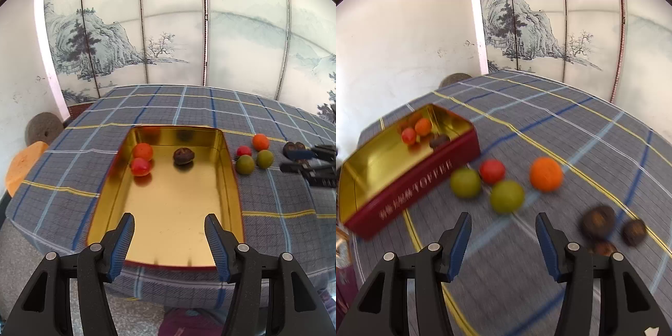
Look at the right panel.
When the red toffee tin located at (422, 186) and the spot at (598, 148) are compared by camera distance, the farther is the spot at (598, 148).
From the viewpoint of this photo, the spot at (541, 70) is 108.1cm away.
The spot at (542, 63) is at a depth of 102.9cm.
